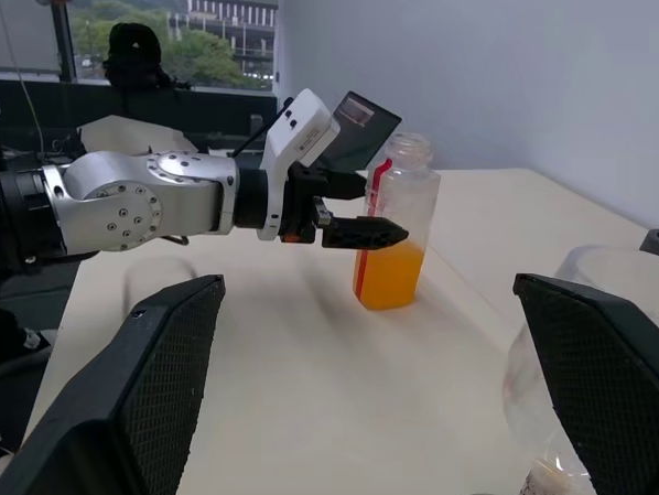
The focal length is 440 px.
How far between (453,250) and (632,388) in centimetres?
45.8

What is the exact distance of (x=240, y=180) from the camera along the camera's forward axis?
32.1 cm

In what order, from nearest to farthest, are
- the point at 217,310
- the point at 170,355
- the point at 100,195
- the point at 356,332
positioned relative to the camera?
the point at 170,355 < the point at 217,310 < the point at 100,195 < the point at 356,332

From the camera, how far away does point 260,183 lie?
12.75 inches

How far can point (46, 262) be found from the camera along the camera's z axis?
0.926ft

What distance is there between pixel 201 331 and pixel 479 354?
0.324 m

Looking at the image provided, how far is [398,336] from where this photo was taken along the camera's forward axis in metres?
0.371

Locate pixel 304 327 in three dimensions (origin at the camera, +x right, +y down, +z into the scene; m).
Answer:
(-0.021, 0.068, 0.367)

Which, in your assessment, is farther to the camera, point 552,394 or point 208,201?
point 208,201

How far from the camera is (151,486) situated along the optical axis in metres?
0.063

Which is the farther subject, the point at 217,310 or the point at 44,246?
the point at 44,246

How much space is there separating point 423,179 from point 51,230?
0.874ft

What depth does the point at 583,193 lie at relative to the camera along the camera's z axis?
736 mm

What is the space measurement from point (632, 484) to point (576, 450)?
0.014 meters

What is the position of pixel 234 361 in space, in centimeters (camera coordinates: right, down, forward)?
(-7.1, 8.5, 32.4)

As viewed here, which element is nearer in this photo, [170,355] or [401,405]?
[170,355]

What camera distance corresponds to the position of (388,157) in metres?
0.349

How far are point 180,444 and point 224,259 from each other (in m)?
0.380

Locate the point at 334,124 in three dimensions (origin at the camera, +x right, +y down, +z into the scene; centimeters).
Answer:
(0.3, -8.8, 30.8)

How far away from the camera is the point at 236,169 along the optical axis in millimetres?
321

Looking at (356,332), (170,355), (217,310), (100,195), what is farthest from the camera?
(356,332)

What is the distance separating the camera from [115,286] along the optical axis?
0.390 meters

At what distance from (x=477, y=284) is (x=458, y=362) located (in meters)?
0.125
